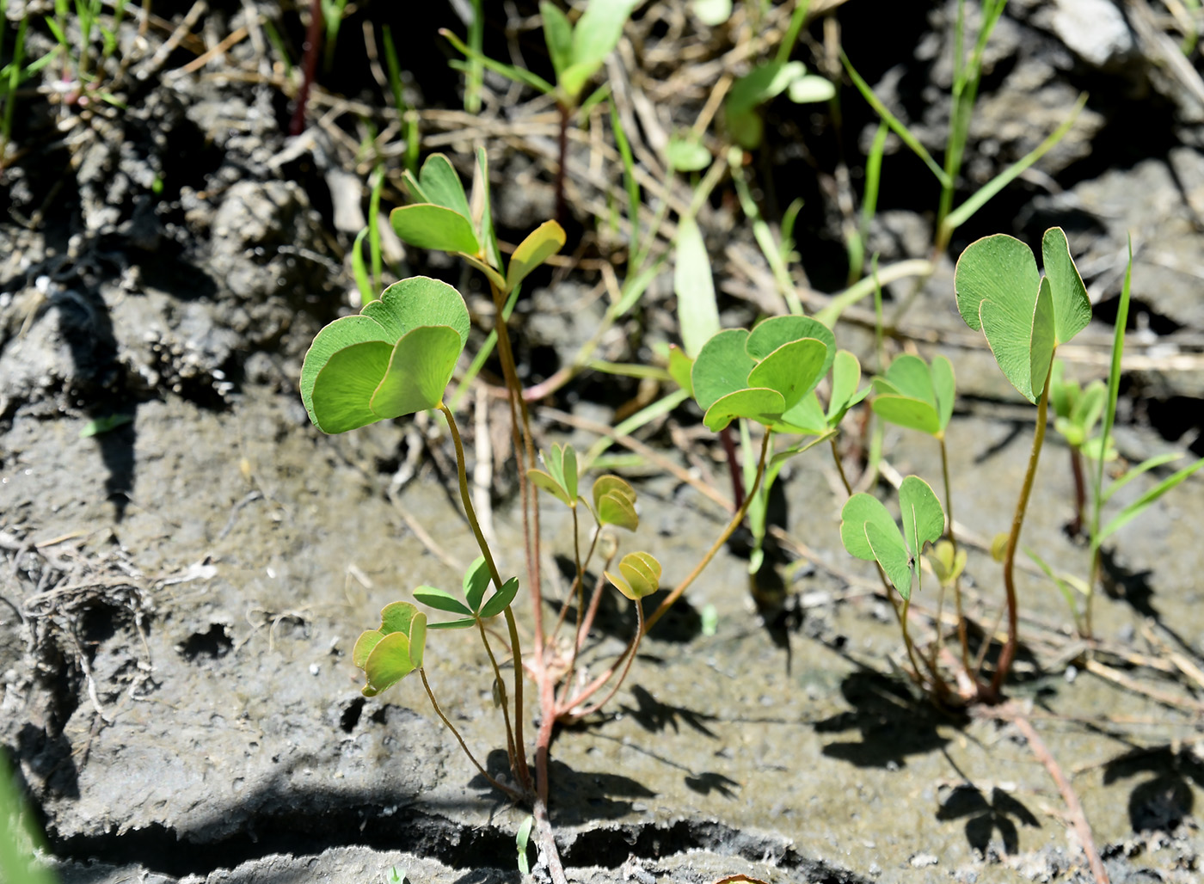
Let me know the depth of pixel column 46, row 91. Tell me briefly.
About 7.9 inches.
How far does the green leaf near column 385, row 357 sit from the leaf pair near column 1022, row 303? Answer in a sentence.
I get 3.0 inches.
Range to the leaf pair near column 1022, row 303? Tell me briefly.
Roughly 5.5 inches.
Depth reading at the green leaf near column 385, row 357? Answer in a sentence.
Its depth is about 4.9 inches.
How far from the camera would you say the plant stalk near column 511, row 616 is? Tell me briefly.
5.5 inches from the camera.
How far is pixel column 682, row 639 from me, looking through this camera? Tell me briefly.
Depth: 7.5 inches.
